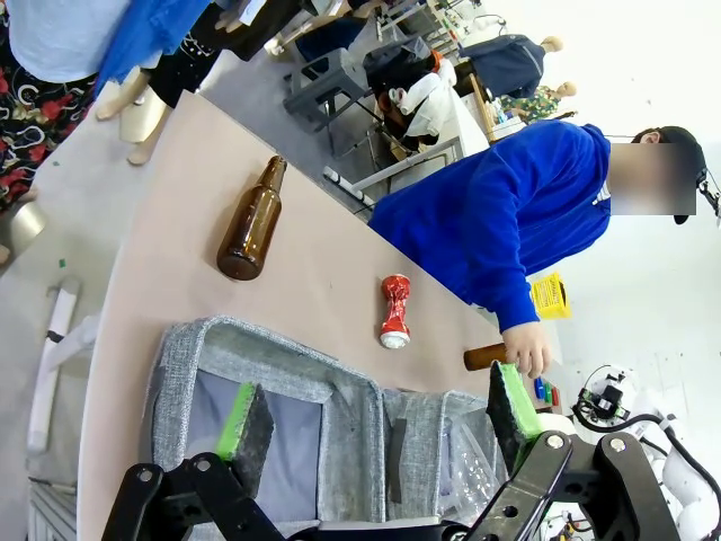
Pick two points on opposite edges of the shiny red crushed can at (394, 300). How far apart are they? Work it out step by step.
Physical size ≈ 12.9 cm
Endpoints: (394, 275), (394, 347)
Size in the image = 347 − 275 = 72 px
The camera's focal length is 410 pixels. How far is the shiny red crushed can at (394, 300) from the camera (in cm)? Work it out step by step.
Distance from the camera = focal length × physical size / size in the image = 410 × 12.9 / 72 = 73.5 cm
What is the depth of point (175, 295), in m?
0.403
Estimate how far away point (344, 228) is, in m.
0.702
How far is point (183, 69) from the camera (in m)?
1.107
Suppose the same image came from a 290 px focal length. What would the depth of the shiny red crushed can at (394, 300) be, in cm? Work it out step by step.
Distance from the camera = focal length × physical size / size in the image = 290 × 12.9 / 72 = 52.0 cm
